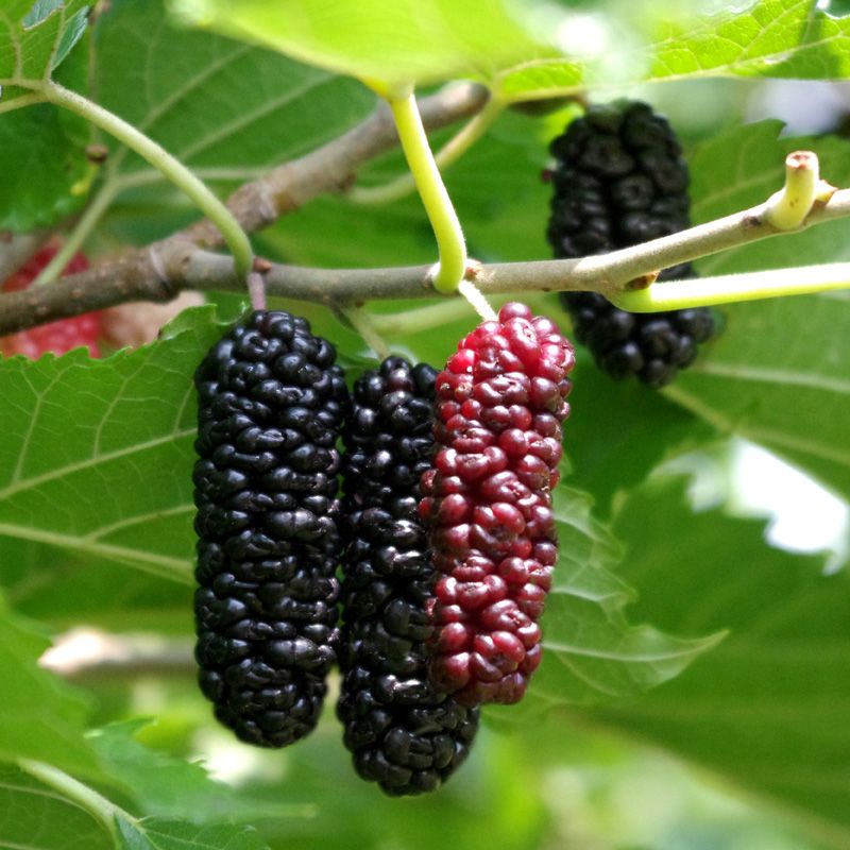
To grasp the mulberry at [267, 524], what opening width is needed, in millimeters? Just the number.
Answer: 11
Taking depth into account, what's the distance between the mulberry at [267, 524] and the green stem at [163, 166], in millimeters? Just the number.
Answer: 33
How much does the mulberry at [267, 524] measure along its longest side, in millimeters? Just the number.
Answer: 33
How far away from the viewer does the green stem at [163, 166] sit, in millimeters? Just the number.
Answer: 174
